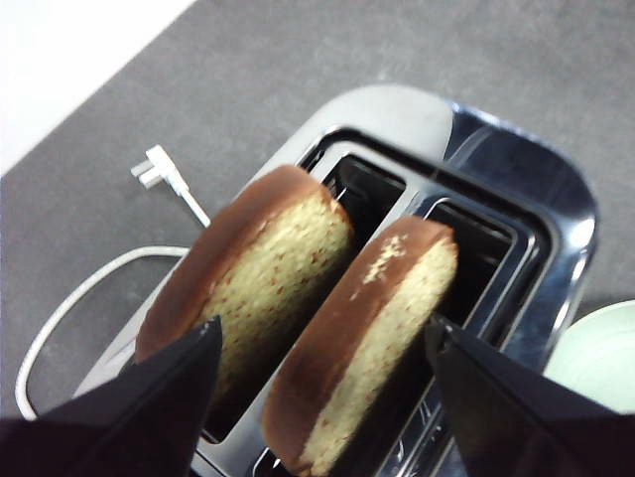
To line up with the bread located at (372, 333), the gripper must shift right.
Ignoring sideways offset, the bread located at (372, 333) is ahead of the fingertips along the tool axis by 1.2 cm.
